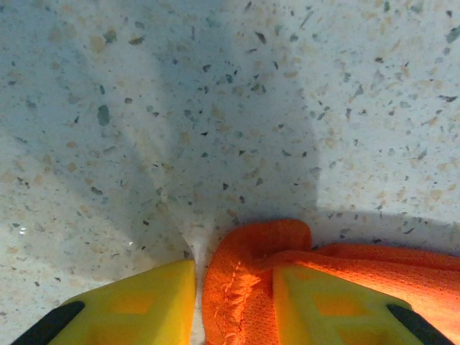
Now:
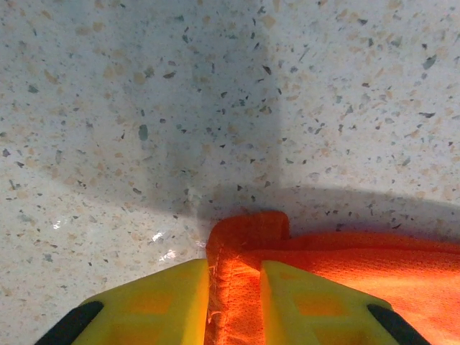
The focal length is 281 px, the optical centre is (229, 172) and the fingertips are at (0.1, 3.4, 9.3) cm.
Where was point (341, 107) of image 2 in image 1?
[350, 87]
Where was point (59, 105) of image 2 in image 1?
out of view
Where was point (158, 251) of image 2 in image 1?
[124, 265]
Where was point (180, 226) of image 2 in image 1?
[151, 234]
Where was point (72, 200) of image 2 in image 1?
[12, 203]
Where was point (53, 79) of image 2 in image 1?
out of view
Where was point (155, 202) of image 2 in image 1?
[120, 204]
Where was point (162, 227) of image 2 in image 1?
[129, 236]
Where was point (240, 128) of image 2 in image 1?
[227, 111]
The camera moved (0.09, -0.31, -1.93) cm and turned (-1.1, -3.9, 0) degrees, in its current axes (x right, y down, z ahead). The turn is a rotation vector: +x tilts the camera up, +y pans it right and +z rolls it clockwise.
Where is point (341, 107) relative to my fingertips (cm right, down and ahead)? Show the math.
Same point in image 1: (350, 87)
Lens distortion: small
Corrected for the turn = (350, 87) rotated by (1.1, 3.9, 0) degrees = (374, 78)
Shift in x = 374 - 341 = 33 px
Pixels from centre = 374 - 229 = 145 px
Depth = (focal length * move right - pixels from centre * move ahead) / shift = (281 * 0.09 - 145 * (-1.93)) / 33 = (25.29 - (-279.85)) / 33 = 305.14 / 33 = 9.2 cm
Right of the camera = (x - centre x) * depth / focal length = (341 - 229) * 9.2 / 281 = 3.7 cm
Down from the camera = (y - centre y) * depth / focal length = (107 - 172) * 9.2 / 281 = -2.1 cm
From the fingertips = (right, down, depth) - fingertips = (3.7, -2.1, 9.2) - (0.1, 3.4, 9.3) = (3.6, -5.5, -0.1) cm
Between the fingers? no
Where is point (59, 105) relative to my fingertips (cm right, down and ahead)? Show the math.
Same point in image 1: out of view, so can't triangulate
Depth: about 9.3 cm
Right of the camera = (x - centre x) * depth / focal length = (59 - 229) * 9.3 / 281 = -5.6 cm
Down from the camera = (y - centre y) * depth / focal length = (105 - 172) * 9.3 / 281 = -2.2 cm
From the fingertips = (right, down, depth) - fingertips = (-5.6, -2.2, 9.3) - (0.1, 3.4, 9.3) = (-5.7, -5.6, 0.0) cm
Between the fingers? no
